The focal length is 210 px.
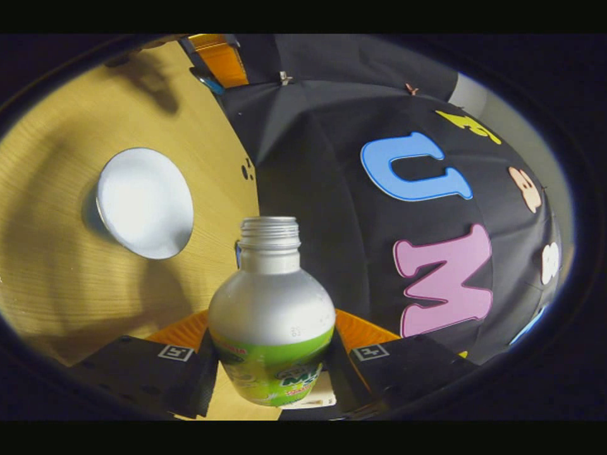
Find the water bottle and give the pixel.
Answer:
(271, 303)

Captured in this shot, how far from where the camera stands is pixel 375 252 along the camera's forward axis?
47.2cm

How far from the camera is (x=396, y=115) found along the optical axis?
533 millimetres

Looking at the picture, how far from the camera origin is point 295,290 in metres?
0.084

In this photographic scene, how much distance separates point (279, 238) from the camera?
0.087m

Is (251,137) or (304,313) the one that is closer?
(304,313)

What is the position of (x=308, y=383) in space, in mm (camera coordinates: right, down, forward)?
(8, 109, 88)

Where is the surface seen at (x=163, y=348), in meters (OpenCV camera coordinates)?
(-0.060, 0.062, 0.057)

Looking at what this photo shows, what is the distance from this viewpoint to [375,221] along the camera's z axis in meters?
0.497

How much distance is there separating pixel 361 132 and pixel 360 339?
0.634m

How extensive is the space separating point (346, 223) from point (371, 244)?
0.302 feet

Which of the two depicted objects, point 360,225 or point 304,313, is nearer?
point 304,313

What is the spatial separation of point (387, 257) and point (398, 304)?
13.5cm

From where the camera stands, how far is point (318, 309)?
8.4 centimetres

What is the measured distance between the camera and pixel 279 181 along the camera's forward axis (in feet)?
2.049

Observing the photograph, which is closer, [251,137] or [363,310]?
[363,310]

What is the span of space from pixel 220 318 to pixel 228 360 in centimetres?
3.0

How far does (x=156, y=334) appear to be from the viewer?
7.1 cm
